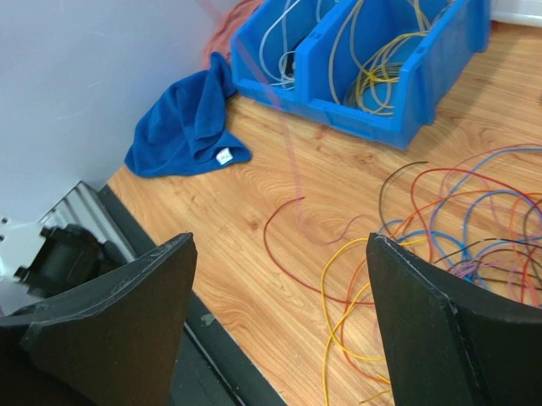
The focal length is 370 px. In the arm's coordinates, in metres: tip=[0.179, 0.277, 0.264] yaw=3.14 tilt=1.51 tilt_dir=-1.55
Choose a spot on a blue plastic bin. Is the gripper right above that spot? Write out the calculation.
Blue plastic bin: at (435, 55)
Where the gripper would land: (388, 366)
Offset right in the picture ~ 0.117 m
Offset up in the picture ~ 0.291 m
Picture right, in the arm's axes = (cos(yaw), sin(yaw)) = (cos(3.14), sin(3.14)) = (-1.000, 0.002)
Picture up, in the arm's axes = (-sin(yaw), cos(yaw)) = (-0.002, -1.000)
Move = offset right * picture right + offset up * picture up = 0.117 * (-1.000, 0.002) + 0.291 * (-0.002, -1.000) = (-0.118, -0.291) m
New position = tip + move = (0.179, 0.277) + (-0.118, -0.291) = (0.061, -0.014) m
Length of the move = sqrt((-0.118)**2 + (-0.291)**2) = 0.314 m
Lined up (within 0.02 m)? 0.314 >= 0.02, so no
